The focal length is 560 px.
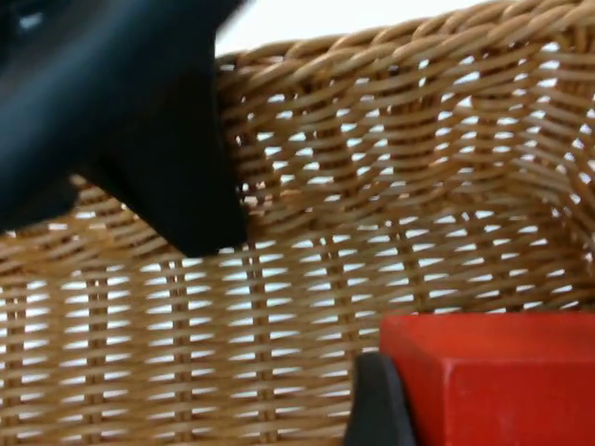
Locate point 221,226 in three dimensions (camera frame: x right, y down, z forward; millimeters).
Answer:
(-22, -4, 169)

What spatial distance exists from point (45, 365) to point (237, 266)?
6.6cm

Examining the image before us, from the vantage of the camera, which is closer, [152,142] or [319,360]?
[152,142]

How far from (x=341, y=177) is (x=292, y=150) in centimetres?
2.0

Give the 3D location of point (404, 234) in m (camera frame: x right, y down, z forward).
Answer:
(0.035, -0.001, 0.183)

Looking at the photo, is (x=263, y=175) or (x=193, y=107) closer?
(x=193, y=107)

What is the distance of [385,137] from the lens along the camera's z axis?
165 millimetres

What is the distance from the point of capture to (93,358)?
6.97 inches

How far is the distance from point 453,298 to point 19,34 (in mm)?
144

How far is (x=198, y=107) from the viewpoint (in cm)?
13.6

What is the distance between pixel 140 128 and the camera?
0.434 ft

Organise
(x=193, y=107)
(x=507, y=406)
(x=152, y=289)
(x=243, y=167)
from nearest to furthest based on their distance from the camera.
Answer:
(x=507, y=406)
(x=193, y=107)
(x=243, y=167)
(x=152, y=289)

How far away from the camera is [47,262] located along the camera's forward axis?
18.6 cm

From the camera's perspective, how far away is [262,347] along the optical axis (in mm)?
185

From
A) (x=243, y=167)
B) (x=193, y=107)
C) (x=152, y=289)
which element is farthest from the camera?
(x=152, y=289)

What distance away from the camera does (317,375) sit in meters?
0.186

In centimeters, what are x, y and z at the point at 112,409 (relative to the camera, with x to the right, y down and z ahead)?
(-5.5, 5.1, 17.2)

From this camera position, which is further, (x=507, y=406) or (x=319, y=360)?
(x=319, y=360)

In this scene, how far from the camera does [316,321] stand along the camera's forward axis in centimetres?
18.7

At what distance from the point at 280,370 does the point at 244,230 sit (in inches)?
1.87

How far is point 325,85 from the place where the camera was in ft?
0.501

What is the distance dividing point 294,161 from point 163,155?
39 millimetres
